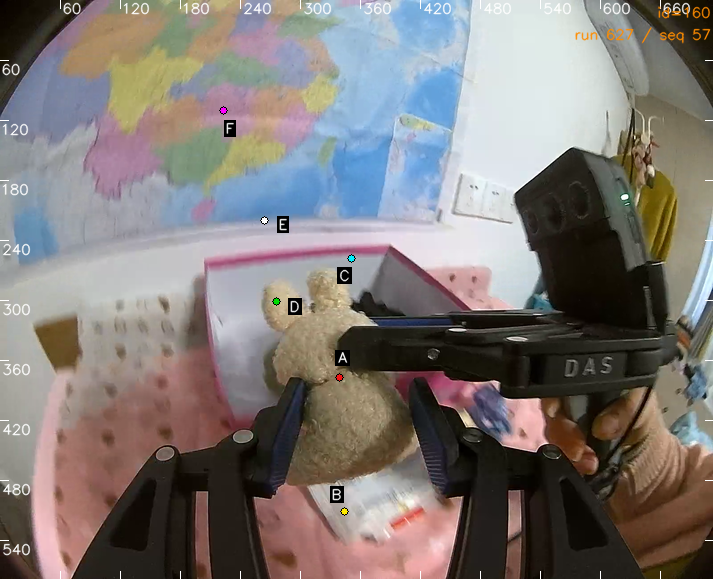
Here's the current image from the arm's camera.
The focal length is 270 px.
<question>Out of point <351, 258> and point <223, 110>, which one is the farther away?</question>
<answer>point <351, 258></answer>
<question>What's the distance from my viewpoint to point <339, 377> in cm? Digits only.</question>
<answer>11</answer>
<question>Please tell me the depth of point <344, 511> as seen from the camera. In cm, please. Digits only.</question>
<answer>19</answer>
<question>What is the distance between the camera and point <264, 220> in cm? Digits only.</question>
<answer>36</answer>
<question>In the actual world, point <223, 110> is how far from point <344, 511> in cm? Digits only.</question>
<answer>45</answer>
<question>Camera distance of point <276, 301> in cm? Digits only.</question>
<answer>14</answer>
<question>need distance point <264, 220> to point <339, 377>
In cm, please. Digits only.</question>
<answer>32</answer>
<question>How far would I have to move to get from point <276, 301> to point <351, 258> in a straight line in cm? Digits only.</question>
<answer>30</answer>
